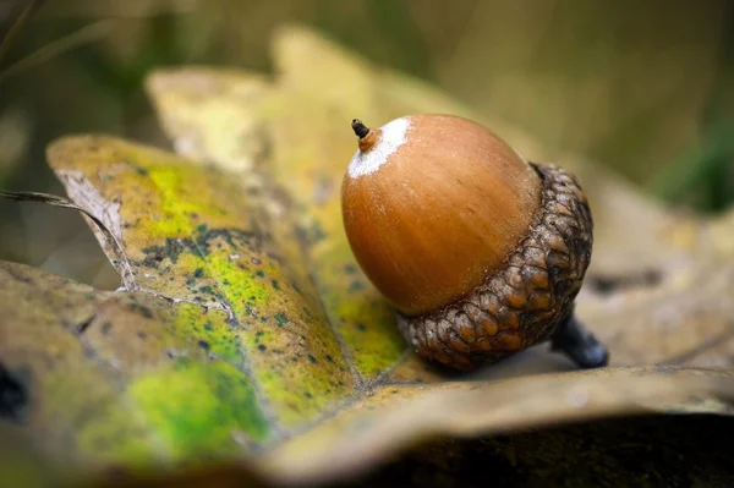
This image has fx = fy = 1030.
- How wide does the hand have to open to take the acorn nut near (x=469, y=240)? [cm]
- 1.9 centimeters
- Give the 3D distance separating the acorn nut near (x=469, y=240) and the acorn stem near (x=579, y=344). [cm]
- 1.7 centimeters
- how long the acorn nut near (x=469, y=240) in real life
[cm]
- 3.1 centimeters
